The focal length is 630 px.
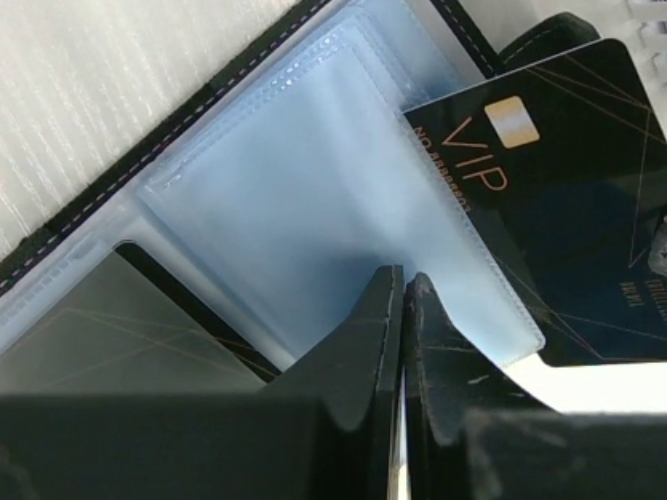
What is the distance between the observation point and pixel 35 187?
12.9 cm

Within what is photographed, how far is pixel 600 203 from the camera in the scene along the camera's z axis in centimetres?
12.6

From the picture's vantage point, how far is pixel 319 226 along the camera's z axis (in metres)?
0.142

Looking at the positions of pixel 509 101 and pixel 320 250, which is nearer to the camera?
pixel 509 101

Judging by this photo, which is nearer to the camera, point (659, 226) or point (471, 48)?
point (659, 226)

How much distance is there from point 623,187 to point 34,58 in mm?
119

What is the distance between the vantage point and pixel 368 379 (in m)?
0.085

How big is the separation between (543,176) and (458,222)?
0.026m

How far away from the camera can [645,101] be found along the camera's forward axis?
0.107m

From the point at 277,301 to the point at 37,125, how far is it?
60 mm

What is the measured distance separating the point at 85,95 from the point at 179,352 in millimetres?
56

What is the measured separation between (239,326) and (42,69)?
65 mm

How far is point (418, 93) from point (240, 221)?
49mm

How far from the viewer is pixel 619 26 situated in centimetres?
16.2

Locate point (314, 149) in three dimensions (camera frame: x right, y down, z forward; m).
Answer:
(-0.004, -0.022, 0.138)

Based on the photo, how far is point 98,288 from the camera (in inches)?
5.19

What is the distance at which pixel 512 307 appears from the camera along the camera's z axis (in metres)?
0.159

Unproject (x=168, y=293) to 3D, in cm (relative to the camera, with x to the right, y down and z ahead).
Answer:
(-3.4, 0.9, 13.6)

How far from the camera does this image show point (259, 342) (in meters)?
0.143

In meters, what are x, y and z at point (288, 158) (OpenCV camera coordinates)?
(-0.010, -0.020, 0.137)
